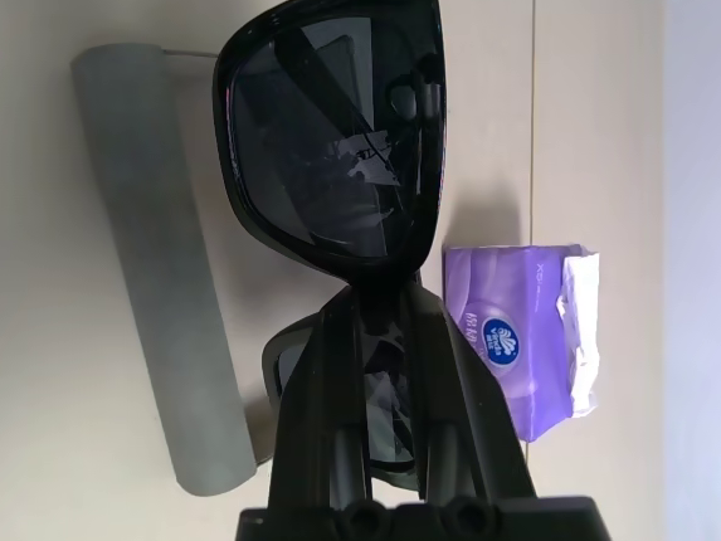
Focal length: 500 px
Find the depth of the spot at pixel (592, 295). ~12.5 inches
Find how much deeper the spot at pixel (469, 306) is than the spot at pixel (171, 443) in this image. ~5.4 inches
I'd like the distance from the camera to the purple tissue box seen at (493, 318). ~12.2 inches
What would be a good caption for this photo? A robot gripper and a pair of dark sunglasses above a pale tabletop.
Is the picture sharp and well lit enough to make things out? Yes, the light is soft and the main things are easy to recognise, though the image is slightly soft in its fine detail.
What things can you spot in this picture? There are dark sunglasses, a long grey case-like object, a purple tissue pack and a black gripper over a pale surface.
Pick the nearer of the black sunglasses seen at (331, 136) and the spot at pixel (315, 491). the spot at pixel (315, 491)
